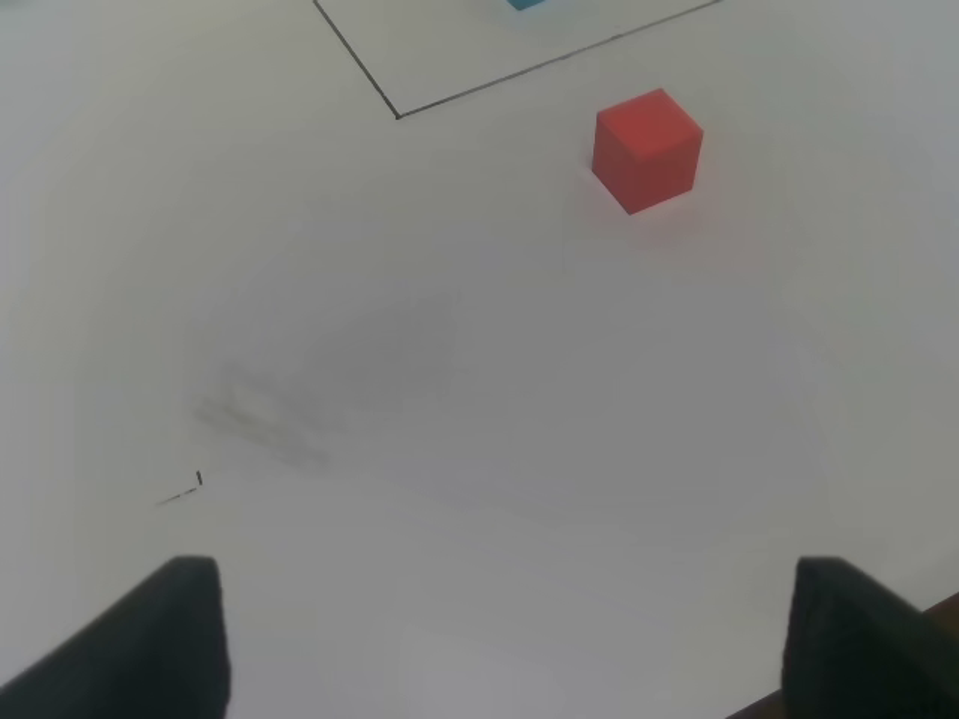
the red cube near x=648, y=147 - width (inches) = 2.3
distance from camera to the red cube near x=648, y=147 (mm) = 447
